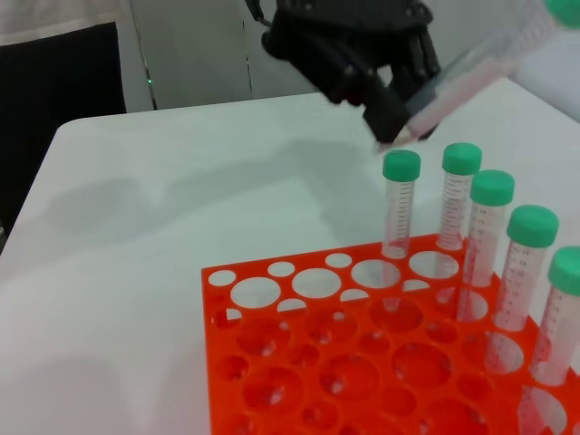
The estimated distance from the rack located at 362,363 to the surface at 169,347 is 15 cm.
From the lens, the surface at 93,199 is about 53 cm away.
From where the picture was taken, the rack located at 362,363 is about 27 cm away.
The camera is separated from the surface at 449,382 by 26 cm.
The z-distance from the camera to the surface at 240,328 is 29 cm.
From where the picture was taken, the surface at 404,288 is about 32 cm away.
